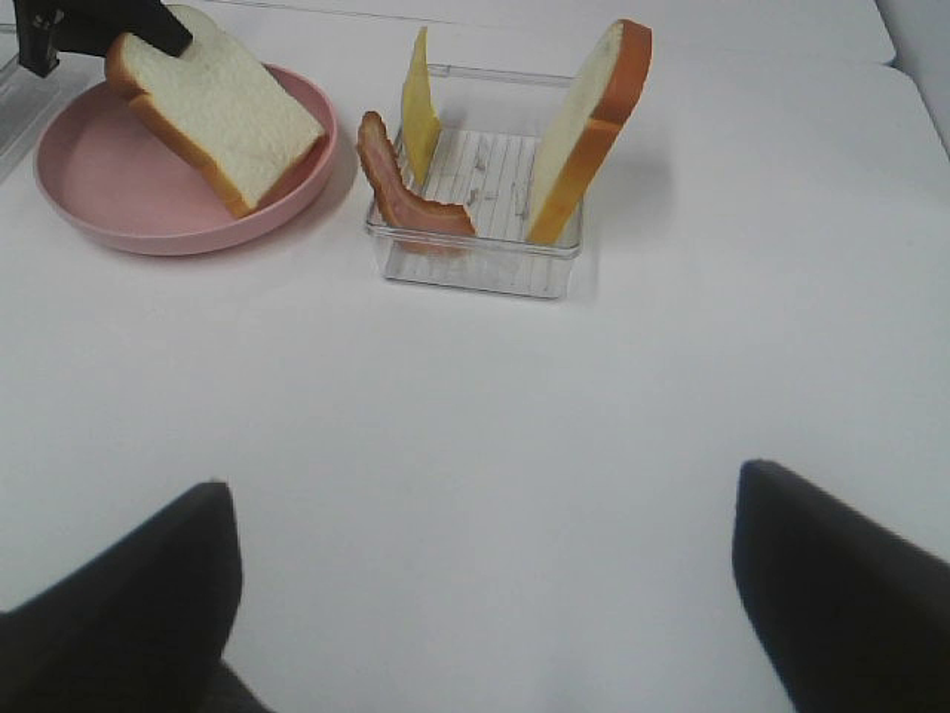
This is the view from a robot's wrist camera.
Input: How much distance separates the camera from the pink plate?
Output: About 21.2 in
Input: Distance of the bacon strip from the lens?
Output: About 18.3 in
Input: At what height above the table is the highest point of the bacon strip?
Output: About 3.3 in
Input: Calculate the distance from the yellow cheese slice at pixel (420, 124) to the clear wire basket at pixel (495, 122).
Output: About 2.9 in
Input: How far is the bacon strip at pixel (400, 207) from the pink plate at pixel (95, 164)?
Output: About 9.5 in
